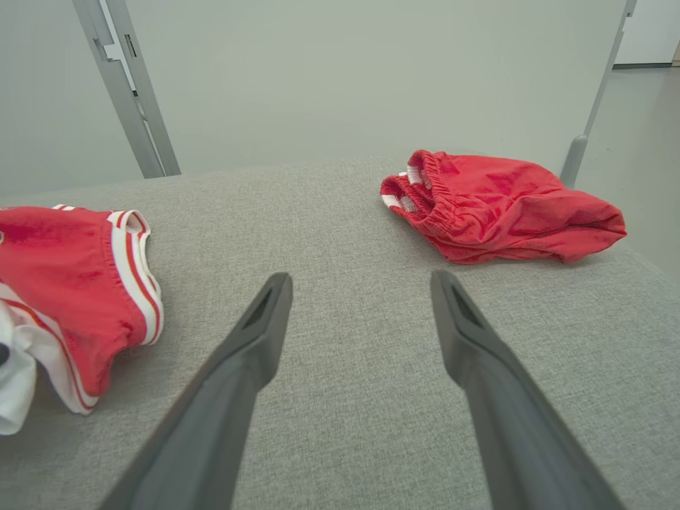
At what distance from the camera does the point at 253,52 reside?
0.636 m

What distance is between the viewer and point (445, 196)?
0.840ft

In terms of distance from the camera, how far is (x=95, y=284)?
188mm

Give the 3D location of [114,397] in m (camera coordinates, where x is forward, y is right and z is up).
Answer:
(0.191, -0.124, -0.079)

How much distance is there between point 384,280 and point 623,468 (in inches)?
6.45

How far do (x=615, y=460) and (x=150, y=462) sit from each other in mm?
207

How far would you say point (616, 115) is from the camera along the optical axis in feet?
7.529

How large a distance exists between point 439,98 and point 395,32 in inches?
6.47

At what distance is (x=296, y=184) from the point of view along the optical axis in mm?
390

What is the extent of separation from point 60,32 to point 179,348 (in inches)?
26.16

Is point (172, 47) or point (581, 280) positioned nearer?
point (581, 280)

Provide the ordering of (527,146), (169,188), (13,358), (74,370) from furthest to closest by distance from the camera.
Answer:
(527,146)
(169,188)
(74,370)
(13,358)

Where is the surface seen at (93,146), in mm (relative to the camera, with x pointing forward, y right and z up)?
(680, -483, 213)

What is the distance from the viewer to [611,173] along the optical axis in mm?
1704

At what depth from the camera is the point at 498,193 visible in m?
0.289

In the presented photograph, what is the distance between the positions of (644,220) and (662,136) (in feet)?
3.536

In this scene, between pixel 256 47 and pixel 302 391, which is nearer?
pixel 302 391

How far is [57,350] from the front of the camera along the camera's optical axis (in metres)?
0.172

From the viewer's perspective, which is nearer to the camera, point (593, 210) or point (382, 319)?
point (382, 319)

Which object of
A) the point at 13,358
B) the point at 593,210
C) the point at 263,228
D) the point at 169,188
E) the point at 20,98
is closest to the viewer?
the point at 13,358

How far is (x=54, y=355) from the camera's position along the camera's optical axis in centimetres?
17.0

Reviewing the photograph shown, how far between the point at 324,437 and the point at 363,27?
694mm

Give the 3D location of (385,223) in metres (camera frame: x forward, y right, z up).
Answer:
(0.313, 0.041, 0.028)
